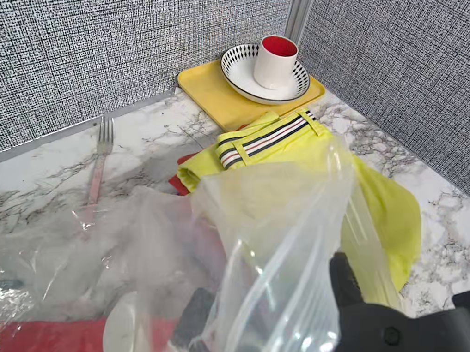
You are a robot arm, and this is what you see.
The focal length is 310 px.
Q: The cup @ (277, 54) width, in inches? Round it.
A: I'd estimate 3 in.
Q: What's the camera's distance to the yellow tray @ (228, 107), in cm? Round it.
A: Around 63 cm.
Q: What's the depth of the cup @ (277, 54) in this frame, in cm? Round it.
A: 68 cm or so.
